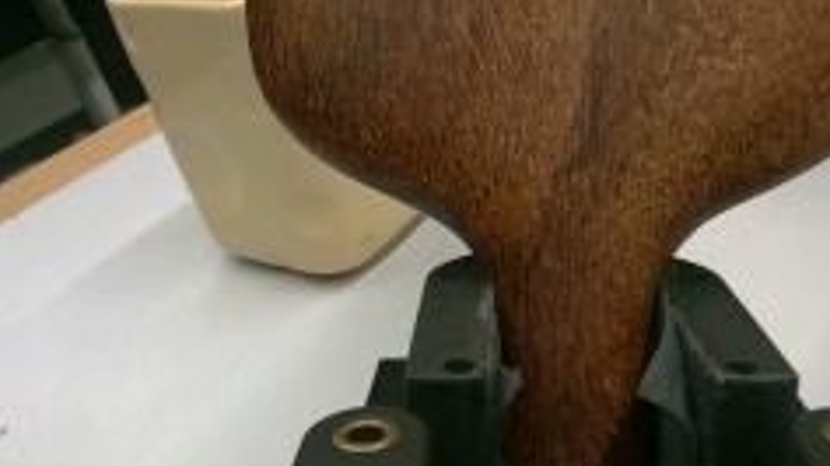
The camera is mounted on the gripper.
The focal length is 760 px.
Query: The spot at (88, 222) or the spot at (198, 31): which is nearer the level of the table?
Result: spot at (88, 222)
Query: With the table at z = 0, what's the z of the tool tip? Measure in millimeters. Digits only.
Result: 98
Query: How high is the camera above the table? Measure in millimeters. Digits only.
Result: 174
